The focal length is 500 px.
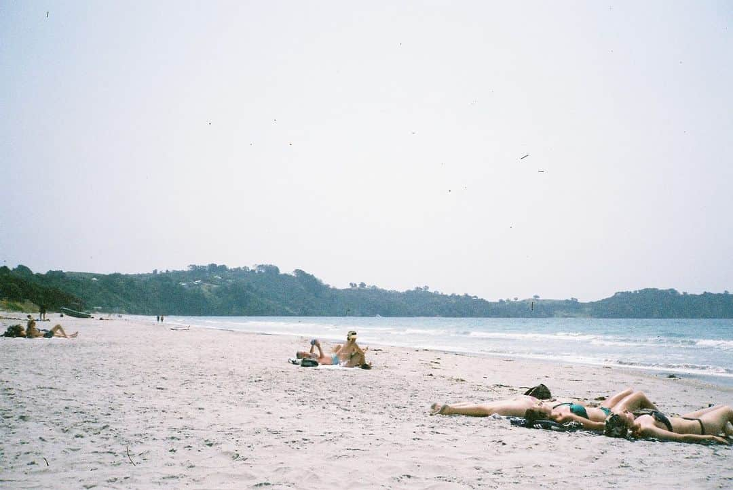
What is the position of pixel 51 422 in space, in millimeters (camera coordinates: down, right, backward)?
(1985, -3520, -5602)

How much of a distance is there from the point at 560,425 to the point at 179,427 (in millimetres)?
4575

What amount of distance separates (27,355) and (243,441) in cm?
1049

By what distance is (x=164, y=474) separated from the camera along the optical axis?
4.07 m

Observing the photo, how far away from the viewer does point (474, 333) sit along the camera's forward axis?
169ft

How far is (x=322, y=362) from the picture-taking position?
1279 centimetres

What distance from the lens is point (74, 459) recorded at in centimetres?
437

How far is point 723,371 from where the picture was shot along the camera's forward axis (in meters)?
16.4

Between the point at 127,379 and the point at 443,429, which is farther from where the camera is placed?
the point at 127,379

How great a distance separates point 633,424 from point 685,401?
499 cm

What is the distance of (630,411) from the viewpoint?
21.0 ft

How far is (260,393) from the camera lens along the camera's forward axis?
8.19m

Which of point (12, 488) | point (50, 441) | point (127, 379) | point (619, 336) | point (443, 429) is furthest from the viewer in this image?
point (619, 336)

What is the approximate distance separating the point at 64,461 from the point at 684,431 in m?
6.50

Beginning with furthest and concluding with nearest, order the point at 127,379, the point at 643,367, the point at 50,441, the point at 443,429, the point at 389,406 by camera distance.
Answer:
the point at 643,367 > the point at 127,379 > the point at 389,406 > the point at 443,429 > the point at 50,441

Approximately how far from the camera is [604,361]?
65.2 ft

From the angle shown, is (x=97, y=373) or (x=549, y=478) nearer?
(x=549, y=478)

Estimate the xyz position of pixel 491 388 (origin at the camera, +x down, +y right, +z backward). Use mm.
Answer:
(2939, 2556, -10297)

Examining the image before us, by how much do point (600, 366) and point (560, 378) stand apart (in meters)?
5.63

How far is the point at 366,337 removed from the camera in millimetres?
38656

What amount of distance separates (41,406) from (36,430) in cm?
139

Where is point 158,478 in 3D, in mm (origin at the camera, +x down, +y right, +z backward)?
(1849, -1642, -3961)

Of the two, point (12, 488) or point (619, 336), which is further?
point (619, 336)
